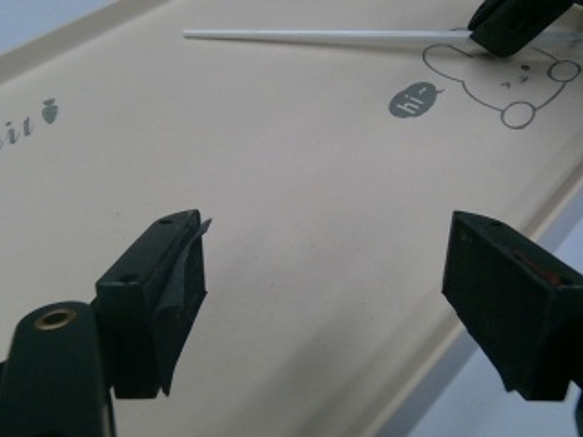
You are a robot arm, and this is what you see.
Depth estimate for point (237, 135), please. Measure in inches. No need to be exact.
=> 8 inches
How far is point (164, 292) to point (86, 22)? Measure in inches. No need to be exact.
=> 9 inches
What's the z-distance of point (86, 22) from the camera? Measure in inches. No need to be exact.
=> 9 inches
